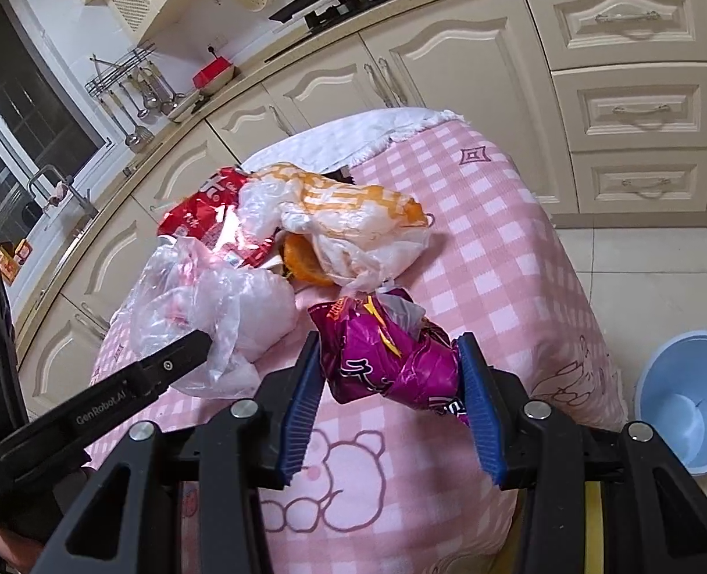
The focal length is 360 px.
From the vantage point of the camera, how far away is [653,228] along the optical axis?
0.763 meters

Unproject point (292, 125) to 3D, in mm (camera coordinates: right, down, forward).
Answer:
(-210, -520, 1076)

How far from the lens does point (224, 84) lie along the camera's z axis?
1.593 m

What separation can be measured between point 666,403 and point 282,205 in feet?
2.731

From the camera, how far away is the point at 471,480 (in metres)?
0.122

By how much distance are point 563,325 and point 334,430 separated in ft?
0.428

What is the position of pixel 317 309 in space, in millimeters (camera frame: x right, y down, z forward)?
(-13, 8, 126)

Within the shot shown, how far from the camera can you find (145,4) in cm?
108.0

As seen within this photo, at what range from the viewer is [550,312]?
158 mm

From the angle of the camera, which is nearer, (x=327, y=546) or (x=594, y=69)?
(x=327, y=546)

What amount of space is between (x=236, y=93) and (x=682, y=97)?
129.1 centimetres

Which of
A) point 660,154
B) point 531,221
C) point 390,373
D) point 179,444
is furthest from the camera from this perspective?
point 660,154

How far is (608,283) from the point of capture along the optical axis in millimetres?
787

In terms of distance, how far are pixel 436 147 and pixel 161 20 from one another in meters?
1.874

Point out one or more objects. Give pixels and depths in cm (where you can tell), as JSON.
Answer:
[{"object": "crumpled purple snack wrapper", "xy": [389, 359], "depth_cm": 11.1}, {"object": "light blue bin", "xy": [697, 406]}, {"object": "clear bag", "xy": [214, 313]}]

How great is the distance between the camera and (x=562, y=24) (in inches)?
18.60

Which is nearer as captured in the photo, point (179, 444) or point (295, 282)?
point (179, 444)

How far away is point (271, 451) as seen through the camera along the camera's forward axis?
0.074 m
